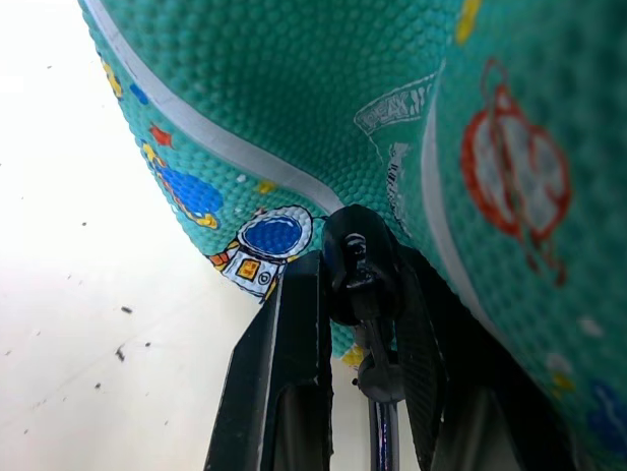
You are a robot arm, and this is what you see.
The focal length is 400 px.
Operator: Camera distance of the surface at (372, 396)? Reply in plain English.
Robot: The z-distance from the camera to the surface at (372, 396) is 9.2 cm.
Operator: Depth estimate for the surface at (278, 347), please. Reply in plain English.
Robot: Relative to the camera, the surface at (278, 347) sits at a depth of 6.5 cm.
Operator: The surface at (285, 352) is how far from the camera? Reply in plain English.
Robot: The surface at (285, 352) has a depth from the camera of 6.4 cm.
